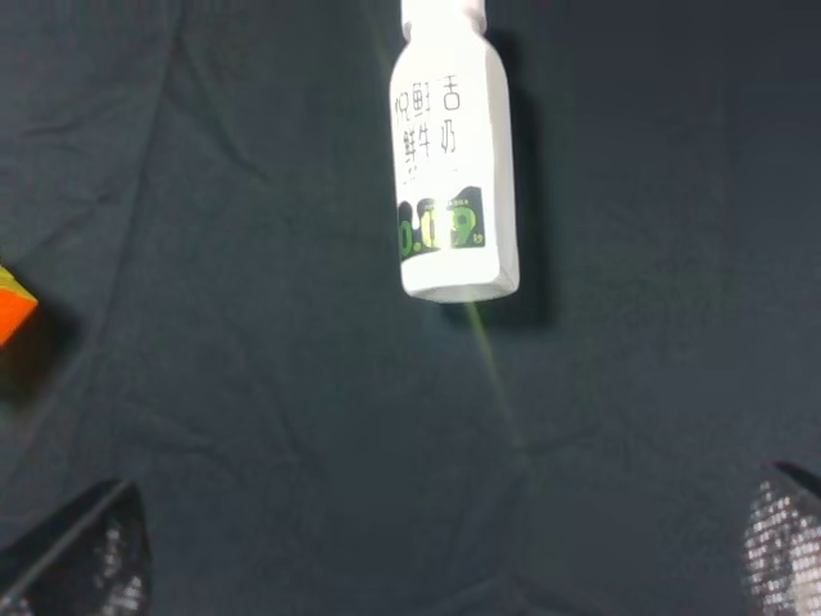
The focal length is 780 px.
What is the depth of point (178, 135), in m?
0.41
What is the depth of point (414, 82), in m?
0.37
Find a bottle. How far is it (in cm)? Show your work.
Position in the image: (452, 167)
Edges: (392, 154), (511, 146)
Span in pixels = sqrt((511 - 392)^2 + (154 - 146)^2) = 119 px
Physical span: about 5.6 cm
Depth = focal length * physical span / span in pixels = 780 * 5.6 / 119 = 36.7 cm
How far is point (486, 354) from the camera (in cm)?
37.7
